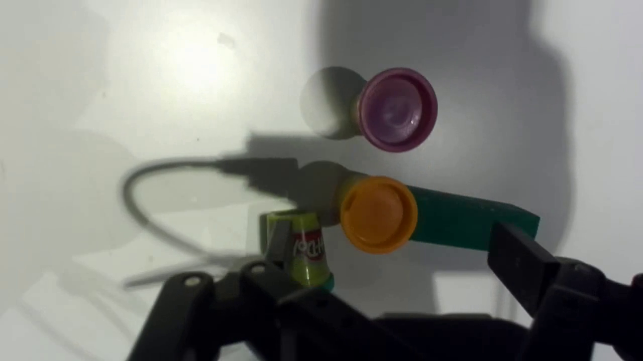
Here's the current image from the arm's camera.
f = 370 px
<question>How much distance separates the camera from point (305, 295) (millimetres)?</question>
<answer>Approx. 95 mm</answer>
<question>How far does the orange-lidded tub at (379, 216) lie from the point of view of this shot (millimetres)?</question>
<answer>Approx. 244 mm</answer>
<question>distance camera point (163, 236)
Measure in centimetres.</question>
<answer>Approx. 27.2 cm</answer>
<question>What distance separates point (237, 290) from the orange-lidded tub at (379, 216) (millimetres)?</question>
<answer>Approx. 146 mm</answer>
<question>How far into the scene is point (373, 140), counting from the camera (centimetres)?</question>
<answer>Approx. 22.7 cm</answer>
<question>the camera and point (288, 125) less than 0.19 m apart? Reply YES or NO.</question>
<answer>NO</answer>
